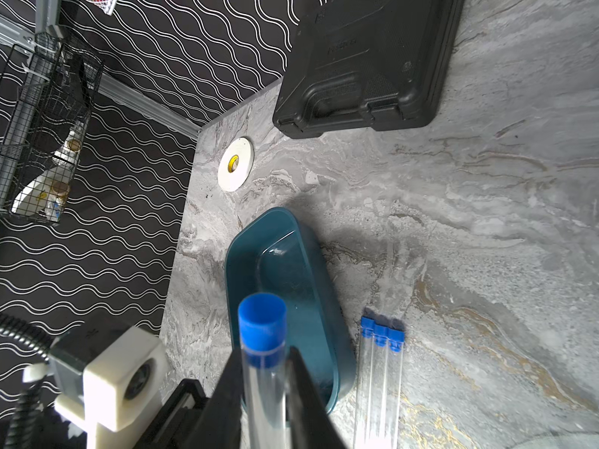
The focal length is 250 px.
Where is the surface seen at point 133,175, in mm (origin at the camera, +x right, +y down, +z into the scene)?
(-486, -133, 671)

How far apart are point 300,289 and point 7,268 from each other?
63.7cm

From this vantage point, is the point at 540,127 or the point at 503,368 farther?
the point at 540,127

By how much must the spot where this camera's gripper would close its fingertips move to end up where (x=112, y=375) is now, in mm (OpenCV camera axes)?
(-76, 18, 14)

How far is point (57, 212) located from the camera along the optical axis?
43.3cm

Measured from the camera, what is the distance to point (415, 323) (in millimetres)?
286

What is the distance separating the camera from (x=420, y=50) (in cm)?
28.4

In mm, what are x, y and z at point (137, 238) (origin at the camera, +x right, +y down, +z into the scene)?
(-470, 38, 673)

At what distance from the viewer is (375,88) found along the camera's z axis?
304 mm

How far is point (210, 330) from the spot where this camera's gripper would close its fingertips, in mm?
474

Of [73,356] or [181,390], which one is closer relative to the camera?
[73,356]

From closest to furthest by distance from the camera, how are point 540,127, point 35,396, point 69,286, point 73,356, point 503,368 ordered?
point 73,356 < point 35,396 < point 503,368 < point 540,127 < point 69,286

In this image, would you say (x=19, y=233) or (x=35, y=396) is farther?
(x=19, y=233)

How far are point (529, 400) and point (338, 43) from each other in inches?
16.15

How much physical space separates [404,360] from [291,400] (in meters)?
0.254

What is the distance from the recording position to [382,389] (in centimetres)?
29.1

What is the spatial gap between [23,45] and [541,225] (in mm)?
955

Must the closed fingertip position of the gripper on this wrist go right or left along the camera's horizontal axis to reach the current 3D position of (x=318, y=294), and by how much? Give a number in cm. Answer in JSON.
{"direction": "right", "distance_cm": 3.1}

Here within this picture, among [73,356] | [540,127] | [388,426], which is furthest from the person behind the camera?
[388,426]

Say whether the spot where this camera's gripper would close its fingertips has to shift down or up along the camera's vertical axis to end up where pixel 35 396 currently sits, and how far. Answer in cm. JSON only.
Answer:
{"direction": "down", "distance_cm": 5.4}

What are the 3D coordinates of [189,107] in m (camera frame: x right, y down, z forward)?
(-0.331, -0.326, 0.706)

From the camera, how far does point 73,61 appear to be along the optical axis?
18.58 inches

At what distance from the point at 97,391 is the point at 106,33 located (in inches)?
26.98

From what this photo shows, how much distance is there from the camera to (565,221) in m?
0.238

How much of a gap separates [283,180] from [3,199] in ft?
1.901

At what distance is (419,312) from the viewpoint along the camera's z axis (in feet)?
0.939

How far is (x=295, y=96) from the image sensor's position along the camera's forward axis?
1.287 feet
